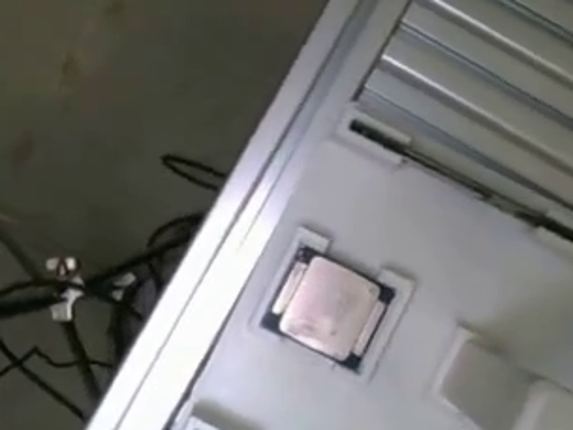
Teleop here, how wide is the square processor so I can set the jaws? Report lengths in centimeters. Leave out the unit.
5.2
